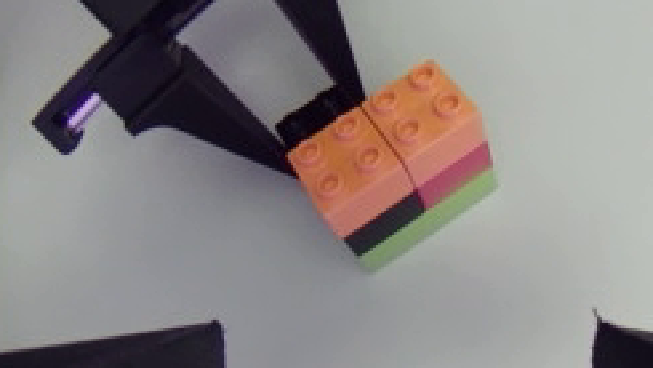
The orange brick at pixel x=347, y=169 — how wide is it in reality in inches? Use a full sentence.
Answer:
To fit around the orange brick at pixel x=347, y=169, the fingers should spread 1.2 inches.
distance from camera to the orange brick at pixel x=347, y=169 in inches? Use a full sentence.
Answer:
The estimated depth of the orange brick at pixel x=347, y=169 from the camera is 8.1 inches.
